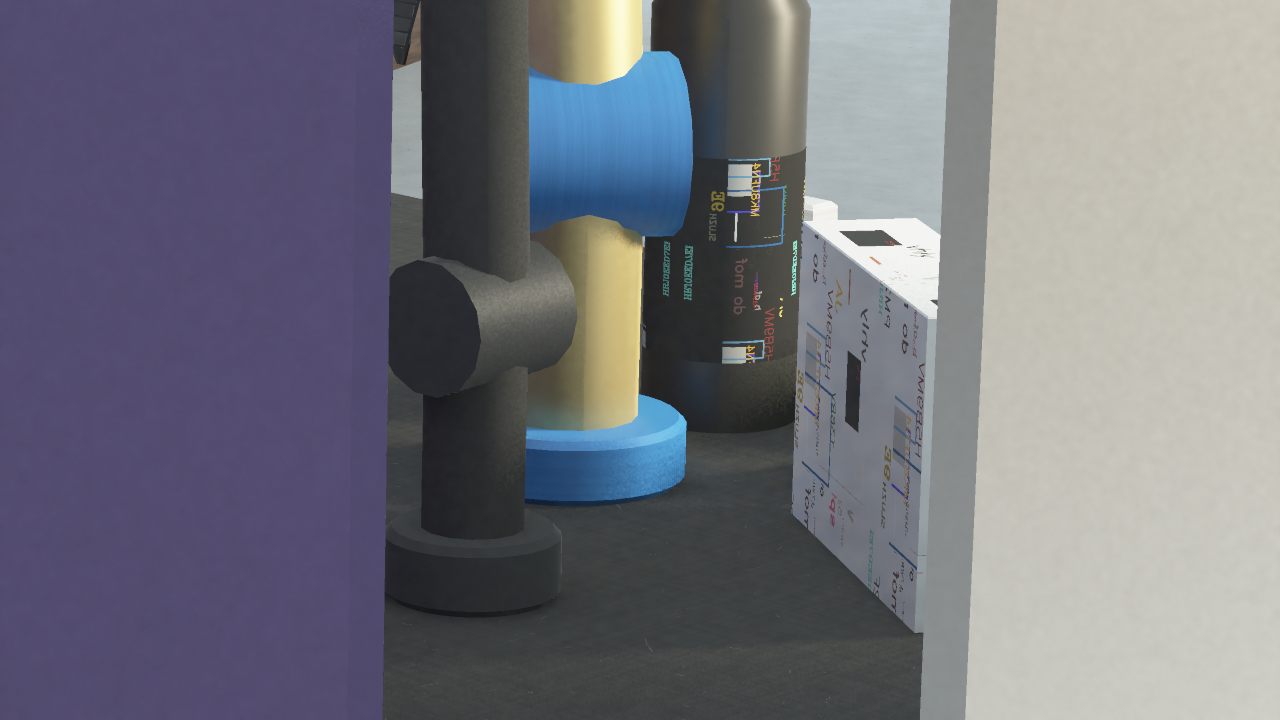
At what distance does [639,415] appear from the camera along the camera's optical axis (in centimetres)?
267.9

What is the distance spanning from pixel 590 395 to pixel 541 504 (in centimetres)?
6.3

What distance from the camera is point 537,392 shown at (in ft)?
8.669

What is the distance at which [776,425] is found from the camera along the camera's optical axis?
110.19 inches

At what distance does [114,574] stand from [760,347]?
31.12 inches

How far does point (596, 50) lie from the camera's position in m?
2.607

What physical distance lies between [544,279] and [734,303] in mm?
354

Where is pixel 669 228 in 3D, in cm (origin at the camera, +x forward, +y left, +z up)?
(263.9, -1.5, 6.9)

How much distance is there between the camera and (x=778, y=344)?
2787 millimetres

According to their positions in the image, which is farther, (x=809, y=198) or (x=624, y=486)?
(x=809, y=198)

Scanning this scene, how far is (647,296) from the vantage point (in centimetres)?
279.8

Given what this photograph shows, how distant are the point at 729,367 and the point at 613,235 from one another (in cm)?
17.8

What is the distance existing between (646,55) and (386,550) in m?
0.343

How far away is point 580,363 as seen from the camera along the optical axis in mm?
2635

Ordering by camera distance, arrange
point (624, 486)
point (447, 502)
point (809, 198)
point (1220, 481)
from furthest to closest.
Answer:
point (809, 198) → point (624, 486) → point (447, 502) → point (1220, 481)

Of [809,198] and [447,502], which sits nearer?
[447,502]

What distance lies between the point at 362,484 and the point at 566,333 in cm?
49.7

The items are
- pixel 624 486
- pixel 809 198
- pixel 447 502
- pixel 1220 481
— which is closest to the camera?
pixel 1220 481

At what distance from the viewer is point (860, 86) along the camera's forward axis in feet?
24.711

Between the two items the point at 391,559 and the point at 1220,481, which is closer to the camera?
the point at 1220,481

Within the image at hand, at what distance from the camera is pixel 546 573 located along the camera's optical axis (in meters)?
2.440

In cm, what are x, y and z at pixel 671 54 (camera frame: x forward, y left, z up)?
(264.6, -1.7, 16.1)

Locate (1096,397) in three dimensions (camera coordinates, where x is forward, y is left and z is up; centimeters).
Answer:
(178.5, -16.2, -1.3)
